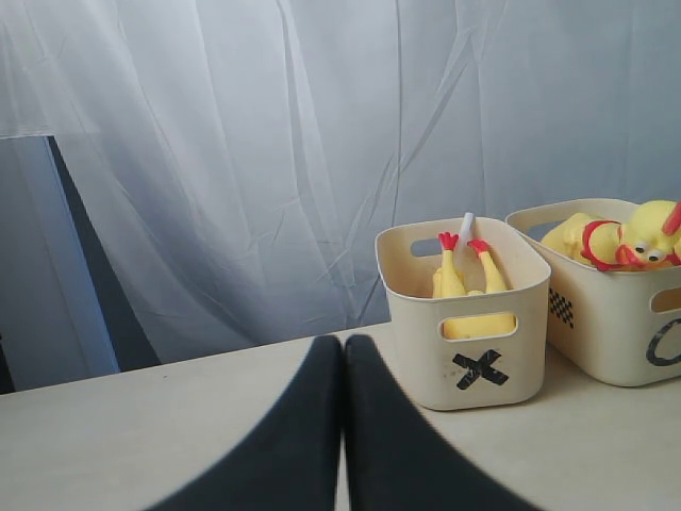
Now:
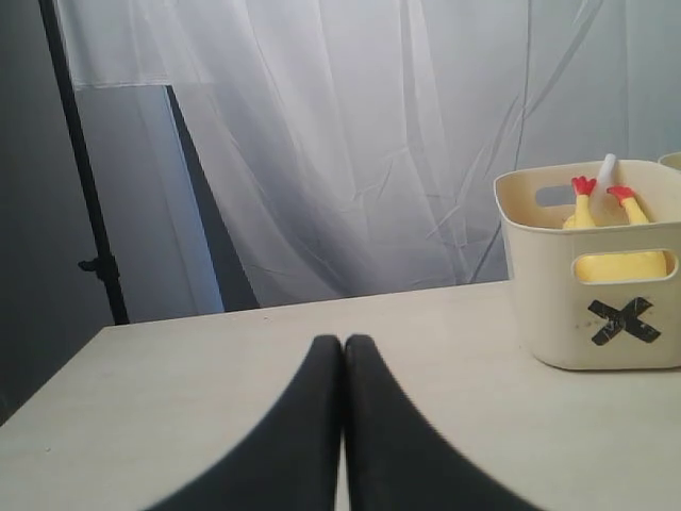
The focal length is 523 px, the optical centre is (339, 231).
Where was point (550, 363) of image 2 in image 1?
[425, 406]
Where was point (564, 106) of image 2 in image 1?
[432, 164]
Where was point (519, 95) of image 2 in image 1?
[394, 154]
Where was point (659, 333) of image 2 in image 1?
[507, 377]
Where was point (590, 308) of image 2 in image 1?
[453, 360]
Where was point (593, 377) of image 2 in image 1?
[459, 416]
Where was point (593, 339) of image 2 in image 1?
[457, 385]
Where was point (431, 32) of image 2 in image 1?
[315, 98]
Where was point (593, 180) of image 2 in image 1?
[455, 236]
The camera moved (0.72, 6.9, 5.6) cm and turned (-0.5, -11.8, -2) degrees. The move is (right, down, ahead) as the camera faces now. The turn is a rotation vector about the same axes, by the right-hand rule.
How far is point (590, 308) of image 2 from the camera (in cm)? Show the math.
Same point in image 1: (453, 360)
Lens distortion: small
Corrected for the turn = (453, 360) rotated by (0.5, 11.8, 2) degrees = (567, 370)
Disparity in y = 370 - 308 = 62 px
Pixels from centre = 370 - 231 = 139 px
Depth = (focal length * move down - pixels from centre * move ahead) / disparity = (523 * 6.9 - 139 * 5.6) / 62 = (3608.7 - 778.4) / 62 = 2830.3 / 62 = 45.7 cm
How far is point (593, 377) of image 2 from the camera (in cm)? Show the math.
Same point in image 1: (459, 416)
Lens distortion: small
Corrected for the turn = (459, 416) rotated by (0.5, 11.8, 2) degrees = (572, 430)
Disparity in y = 430 - 377 = 53 px
Pixels from centre = 430 - 231 = 199 px
Depth = (focal length * move down - pixels from centre * move ahead) / disparity = (523 * 6.9 - 199 * 5.6) / 53 = (3608.7 - 1114.4) / 53 = 2494.3 / 53 = 47.1 cm
